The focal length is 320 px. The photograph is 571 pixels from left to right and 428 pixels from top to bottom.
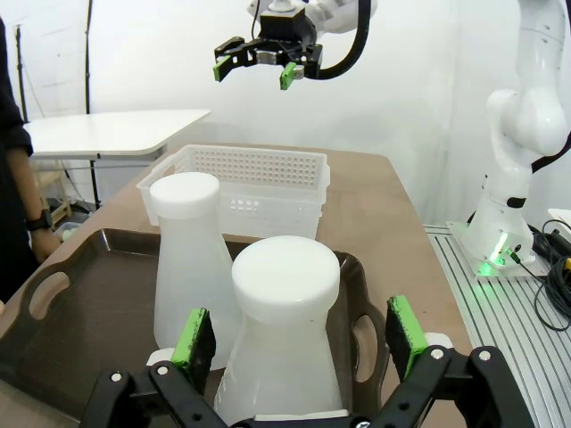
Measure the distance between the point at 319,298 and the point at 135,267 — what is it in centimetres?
34.6

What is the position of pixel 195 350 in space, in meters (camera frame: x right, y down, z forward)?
(-0.035, 0.052, 0.116)

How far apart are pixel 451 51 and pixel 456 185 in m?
0.691

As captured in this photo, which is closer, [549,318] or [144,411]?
[144,411]

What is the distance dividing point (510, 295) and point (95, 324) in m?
0.763

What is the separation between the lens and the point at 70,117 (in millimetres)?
1316

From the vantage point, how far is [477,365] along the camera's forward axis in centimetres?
8.8

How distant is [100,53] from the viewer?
1362 mm

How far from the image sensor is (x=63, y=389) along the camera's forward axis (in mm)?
231

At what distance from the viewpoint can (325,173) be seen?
528 millimetres

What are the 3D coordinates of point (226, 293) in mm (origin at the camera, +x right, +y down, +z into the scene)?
(-46, 59, 246)

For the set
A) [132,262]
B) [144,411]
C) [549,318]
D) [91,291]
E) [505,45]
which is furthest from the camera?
[505,45]

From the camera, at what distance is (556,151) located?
1.503ft

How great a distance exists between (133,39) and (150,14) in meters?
0.156

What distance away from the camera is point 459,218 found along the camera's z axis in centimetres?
162.0

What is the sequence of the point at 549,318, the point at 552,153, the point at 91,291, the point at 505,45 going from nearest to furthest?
the point at 91,291
the point at 552,153
the point at 549,318
the point at 505,45

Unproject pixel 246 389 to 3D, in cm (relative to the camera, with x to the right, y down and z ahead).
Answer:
(-2.0, 8.9, 15.2)

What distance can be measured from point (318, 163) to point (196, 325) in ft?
1.682

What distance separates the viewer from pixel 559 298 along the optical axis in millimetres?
528

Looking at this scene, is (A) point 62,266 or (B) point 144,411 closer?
(B) point 144,411

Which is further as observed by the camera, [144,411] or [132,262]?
[132,262]

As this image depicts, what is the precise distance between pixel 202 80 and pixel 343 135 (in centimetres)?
71.9

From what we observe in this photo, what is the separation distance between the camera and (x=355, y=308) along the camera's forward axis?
1.138ft
